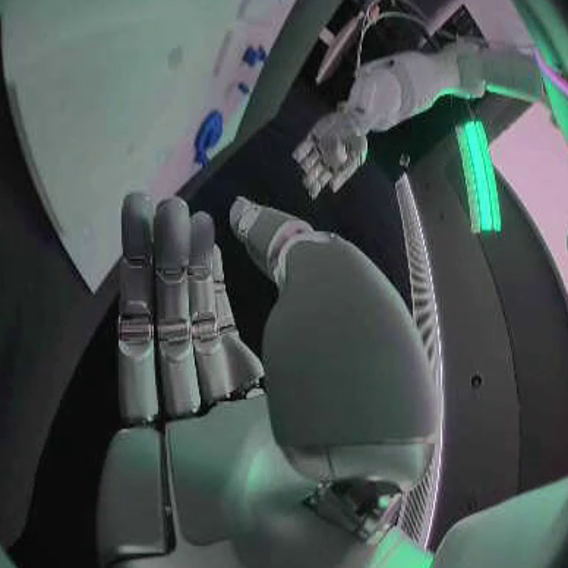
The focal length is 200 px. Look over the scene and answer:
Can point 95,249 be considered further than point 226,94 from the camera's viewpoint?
No

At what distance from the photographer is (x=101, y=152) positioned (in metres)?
0.106

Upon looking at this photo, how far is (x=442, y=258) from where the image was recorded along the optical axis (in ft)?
5.470

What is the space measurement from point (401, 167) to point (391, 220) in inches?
36.01

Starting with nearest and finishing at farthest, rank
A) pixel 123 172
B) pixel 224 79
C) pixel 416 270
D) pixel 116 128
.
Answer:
pixel 116 128 → pixel 123 172 → pixel 224 79 → pixel 416 270

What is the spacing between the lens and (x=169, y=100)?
152 millimetres

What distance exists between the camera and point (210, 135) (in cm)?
28.4

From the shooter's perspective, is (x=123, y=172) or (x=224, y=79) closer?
(x=123, y=172)

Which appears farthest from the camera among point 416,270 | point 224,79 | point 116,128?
point 416,270

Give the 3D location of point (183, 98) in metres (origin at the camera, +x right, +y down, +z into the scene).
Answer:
(-0.114, -0.177, 0.173)

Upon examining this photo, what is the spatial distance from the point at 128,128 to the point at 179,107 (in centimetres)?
7.9

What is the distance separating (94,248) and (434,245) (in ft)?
8.205

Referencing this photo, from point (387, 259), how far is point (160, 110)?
1.966m

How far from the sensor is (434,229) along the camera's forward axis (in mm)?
1847

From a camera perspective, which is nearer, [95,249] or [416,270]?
[95,249]

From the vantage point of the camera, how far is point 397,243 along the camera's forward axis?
6.643ft

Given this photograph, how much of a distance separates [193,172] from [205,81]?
6.71 inches

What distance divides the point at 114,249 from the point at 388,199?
2.654 m

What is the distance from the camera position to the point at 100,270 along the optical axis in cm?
18.8

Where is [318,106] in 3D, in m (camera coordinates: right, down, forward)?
(0.407, -1.546, 1.806)

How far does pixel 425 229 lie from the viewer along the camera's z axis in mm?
1960

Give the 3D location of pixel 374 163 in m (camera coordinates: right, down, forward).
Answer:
(1.186, -1.237, 2.238)

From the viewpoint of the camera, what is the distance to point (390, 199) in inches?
87.86
